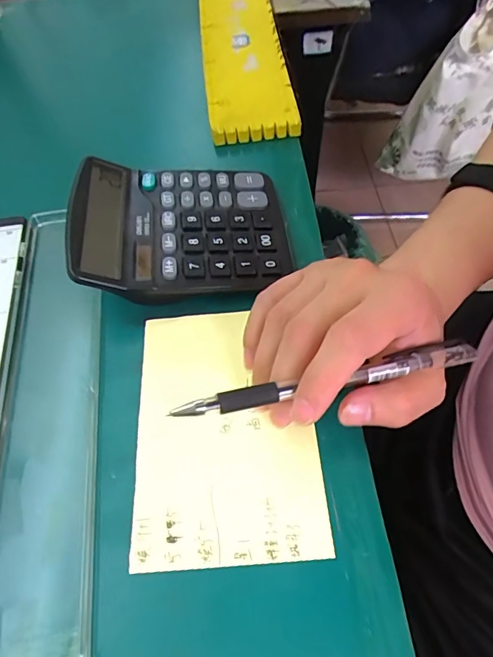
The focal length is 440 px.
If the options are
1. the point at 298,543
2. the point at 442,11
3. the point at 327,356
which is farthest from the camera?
the point at 442,11

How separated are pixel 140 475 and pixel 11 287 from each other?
0.551 feet

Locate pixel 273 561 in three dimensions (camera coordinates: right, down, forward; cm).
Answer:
(1.3, 11.5, 21.7)

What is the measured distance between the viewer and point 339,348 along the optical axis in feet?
0.650

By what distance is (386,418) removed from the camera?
0.710ft

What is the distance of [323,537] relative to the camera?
0.220 meters

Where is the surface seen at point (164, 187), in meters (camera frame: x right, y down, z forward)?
(-0.061, -0.105, 0.327)

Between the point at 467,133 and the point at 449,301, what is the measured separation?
0.927 meters

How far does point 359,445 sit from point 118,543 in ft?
0.444

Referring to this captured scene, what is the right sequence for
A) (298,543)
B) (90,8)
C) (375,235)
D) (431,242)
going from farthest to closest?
(375,235) → (90,8) → (431,242) → (298,543)

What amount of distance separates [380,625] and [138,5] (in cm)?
70.3

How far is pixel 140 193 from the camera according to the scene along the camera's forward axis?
0.322m

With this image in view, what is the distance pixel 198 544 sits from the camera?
22.3cm

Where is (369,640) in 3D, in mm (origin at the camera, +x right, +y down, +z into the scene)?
(56, 141, 199)

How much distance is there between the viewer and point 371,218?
136.5 cm

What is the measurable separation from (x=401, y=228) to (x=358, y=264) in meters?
1.221

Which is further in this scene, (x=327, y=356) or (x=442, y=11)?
(x=442, y=11)

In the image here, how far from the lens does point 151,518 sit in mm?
230

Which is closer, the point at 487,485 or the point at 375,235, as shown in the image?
the point at 487,485

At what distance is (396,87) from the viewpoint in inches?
41.74

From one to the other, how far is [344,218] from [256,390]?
2.969 feet

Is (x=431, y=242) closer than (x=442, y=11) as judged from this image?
Yes

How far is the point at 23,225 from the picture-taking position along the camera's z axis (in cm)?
34.3
